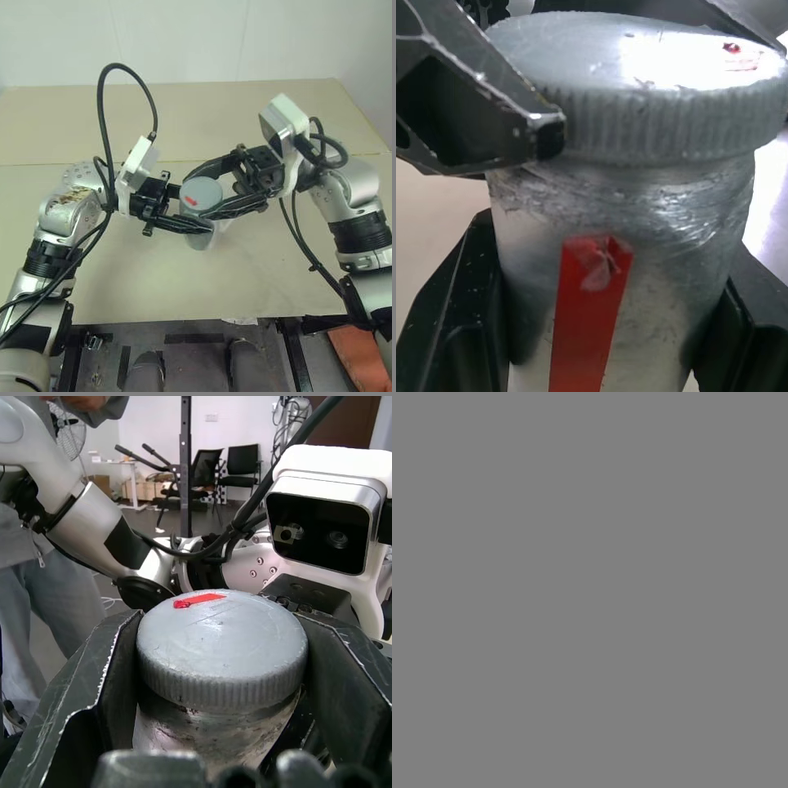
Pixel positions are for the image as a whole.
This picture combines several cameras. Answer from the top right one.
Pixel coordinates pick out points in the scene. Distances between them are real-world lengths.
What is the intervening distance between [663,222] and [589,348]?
24mm

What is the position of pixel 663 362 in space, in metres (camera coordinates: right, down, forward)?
(0.012, 0.028, 0.068)

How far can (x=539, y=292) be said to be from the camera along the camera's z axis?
0.200 feet

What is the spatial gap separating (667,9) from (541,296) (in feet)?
0.191

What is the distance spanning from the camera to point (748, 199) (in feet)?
0.206

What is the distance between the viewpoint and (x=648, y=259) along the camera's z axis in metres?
0.057

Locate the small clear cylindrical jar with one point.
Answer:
(633,278)

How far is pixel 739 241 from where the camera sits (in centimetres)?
6.6

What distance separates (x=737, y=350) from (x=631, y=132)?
0.039 metres

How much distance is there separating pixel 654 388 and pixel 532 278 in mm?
31

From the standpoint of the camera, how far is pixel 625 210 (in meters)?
0.054

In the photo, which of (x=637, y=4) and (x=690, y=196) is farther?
(x=637, y=4)

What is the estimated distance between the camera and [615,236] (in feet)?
0.181

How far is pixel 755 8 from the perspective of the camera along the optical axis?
0.820 feet

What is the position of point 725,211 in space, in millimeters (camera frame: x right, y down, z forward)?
(19, 2, 59)

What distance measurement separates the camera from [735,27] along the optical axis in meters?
0.070
